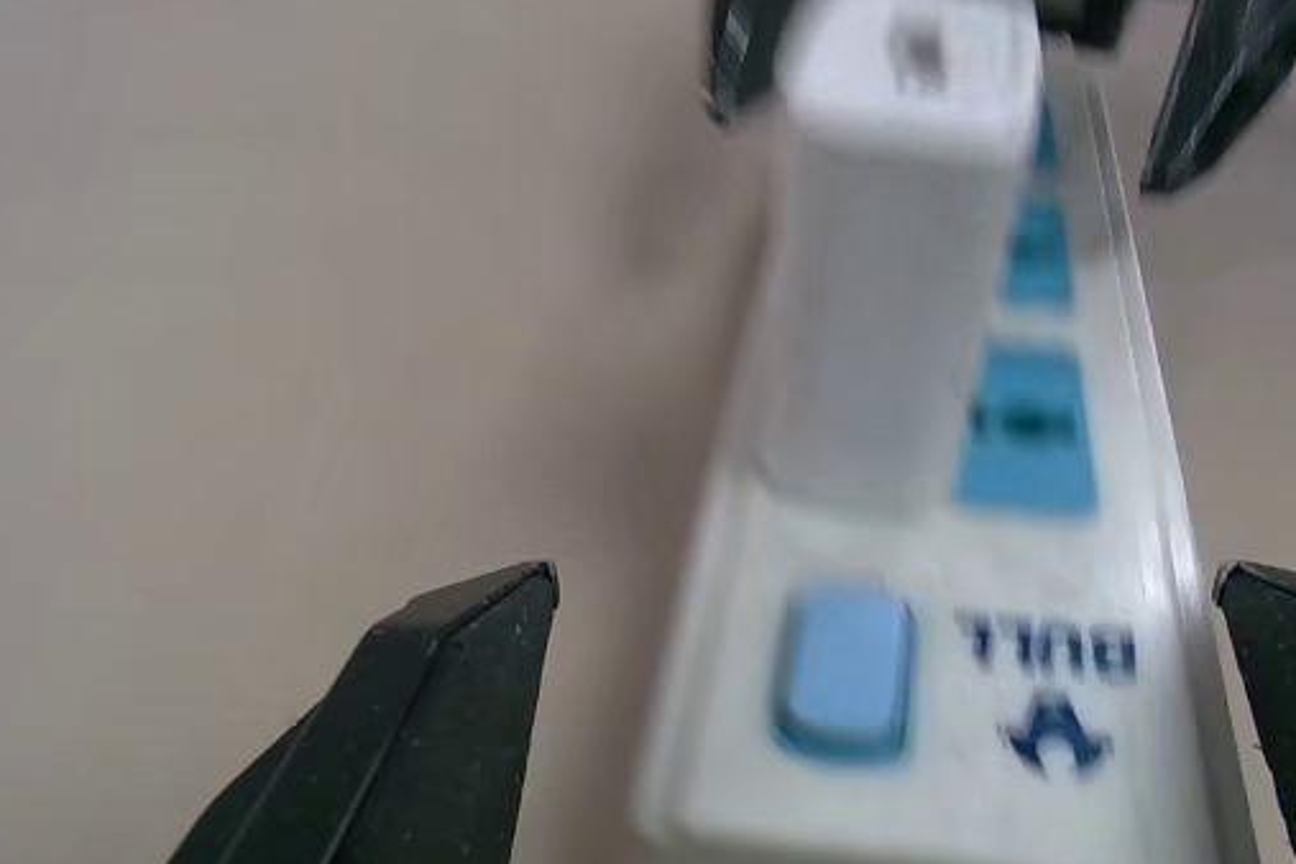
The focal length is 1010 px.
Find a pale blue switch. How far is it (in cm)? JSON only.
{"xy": [847, 642], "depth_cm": 9.8}
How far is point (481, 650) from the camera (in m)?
0.09
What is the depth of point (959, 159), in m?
0.08
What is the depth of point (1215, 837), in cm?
9.1
